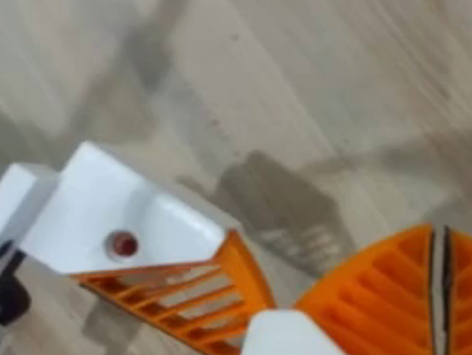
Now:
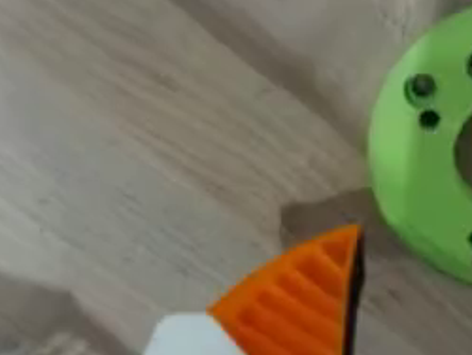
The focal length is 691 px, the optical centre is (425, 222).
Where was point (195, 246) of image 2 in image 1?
[424, 192]
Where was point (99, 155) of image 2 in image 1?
[391, 124]
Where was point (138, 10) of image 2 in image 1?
[447, 53]
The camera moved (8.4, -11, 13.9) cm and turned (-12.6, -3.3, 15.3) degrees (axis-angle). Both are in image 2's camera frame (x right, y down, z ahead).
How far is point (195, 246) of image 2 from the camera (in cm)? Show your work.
In image 1: (424, 192)
Lens distortion: small
Without the rotation = (424, 192) rotated by (12.6, 3.3, -15.3) degrees = (435, 33)
Disparity in x = 435 - 195 = 240 px
Pixels from centre = 435 - 425 = 10 px
Depth = (focal length × move right - pixels from centre × move ahead) / disparity = (691 × 8.4 - 10 × 13.9) / 240 = (5804.4 - 139) / 240 = 5665.4 / 240 = 23.6 cm
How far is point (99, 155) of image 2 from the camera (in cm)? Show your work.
In image 1: (391, 124)
Lens distortion: small
Without the rotation = (391, 124) rotated by (12.6, 3.3, -15.3) degrees = (383, -28)
Disparity in x = 383 - 99 = 284 px
Pixels from centre = 383 - 425 = -42 px
Depth = (focal length × move right - pixels from centre × move ahead) / disparity = (691 × 8.4 - (-42) × 13.9) / 284 = (5804.4 - (-583.8)) / 284 = 6388.2 / 284 = 22.5 cm
